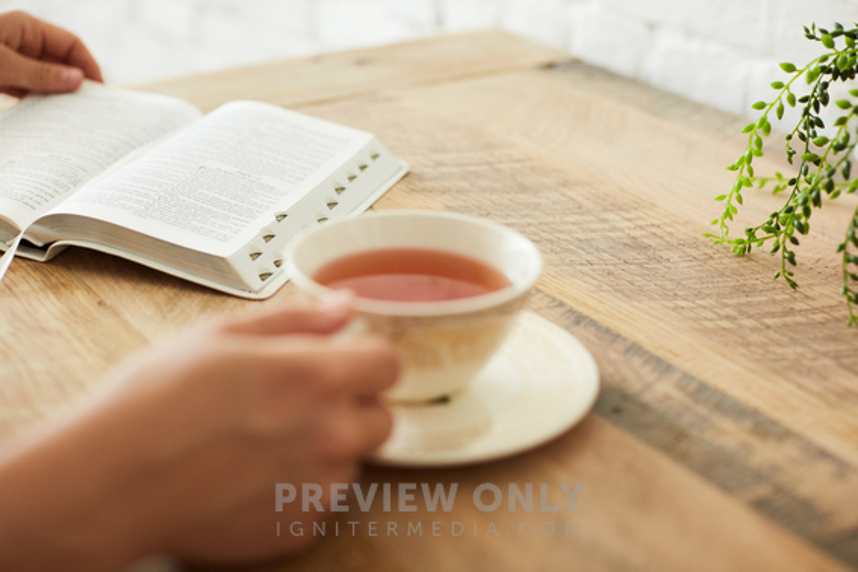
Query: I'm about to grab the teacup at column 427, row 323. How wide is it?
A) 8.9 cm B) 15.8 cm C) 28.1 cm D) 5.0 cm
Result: A
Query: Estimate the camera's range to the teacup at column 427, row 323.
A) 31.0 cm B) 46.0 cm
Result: B
